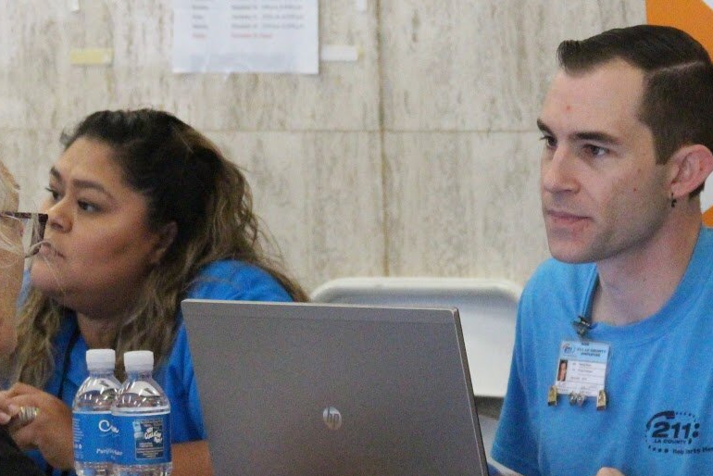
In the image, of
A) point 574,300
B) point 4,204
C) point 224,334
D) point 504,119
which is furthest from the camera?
point 504,119

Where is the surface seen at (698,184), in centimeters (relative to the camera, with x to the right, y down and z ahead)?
(50, -8, 506)

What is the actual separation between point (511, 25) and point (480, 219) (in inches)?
18.3

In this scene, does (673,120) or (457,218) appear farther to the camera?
(457,218)

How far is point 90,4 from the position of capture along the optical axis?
8.58m

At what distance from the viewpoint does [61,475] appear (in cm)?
543

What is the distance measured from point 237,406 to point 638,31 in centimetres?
102

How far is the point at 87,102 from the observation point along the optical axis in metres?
8.61

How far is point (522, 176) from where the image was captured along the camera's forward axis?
7.74 meters

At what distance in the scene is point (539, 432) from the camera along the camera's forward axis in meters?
5.22

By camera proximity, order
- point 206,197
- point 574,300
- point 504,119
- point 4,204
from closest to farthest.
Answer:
point 4,204 < point 574,300 < point 206,197 < point 504,119

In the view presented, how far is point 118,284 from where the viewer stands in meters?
5.92

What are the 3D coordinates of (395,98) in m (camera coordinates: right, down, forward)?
(0.09, -0.32, 7.95)

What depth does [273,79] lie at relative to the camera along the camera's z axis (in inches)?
323

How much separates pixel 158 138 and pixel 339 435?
1897mm

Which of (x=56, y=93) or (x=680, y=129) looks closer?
(x=680, y=129)

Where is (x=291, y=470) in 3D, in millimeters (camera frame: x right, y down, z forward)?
(-84, 300, 4458)

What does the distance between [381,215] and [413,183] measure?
5.2 inches

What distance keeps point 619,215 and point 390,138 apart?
3103 millimetres

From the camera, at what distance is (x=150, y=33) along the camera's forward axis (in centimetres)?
844

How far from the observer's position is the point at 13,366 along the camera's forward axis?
601 centimetres

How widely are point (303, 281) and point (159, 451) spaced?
11.1ft

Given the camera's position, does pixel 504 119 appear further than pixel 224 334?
Yes
